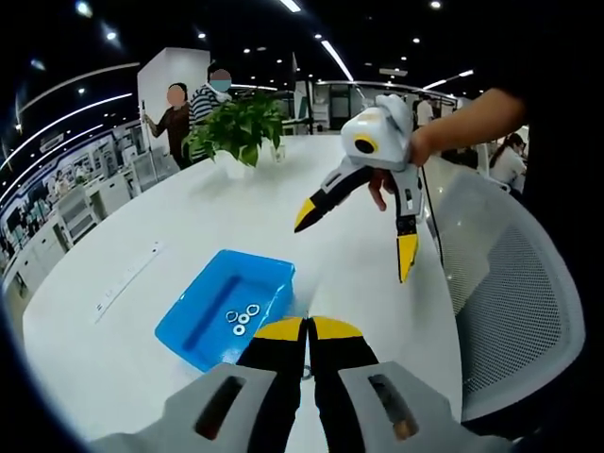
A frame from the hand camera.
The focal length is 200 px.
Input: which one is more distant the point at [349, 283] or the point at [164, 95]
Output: point at [164, 95]
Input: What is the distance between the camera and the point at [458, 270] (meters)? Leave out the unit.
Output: 0.274
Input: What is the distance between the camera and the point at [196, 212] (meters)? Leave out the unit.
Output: 0.510
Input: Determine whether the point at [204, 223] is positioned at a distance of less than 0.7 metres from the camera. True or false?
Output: True
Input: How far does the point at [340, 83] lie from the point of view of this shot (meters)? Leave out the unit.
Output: 4.859
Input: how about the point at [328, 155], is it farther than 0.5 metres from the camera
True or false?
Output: True
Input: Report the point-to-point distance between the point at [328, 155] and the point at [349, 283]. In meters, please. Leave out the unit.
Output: 0.827
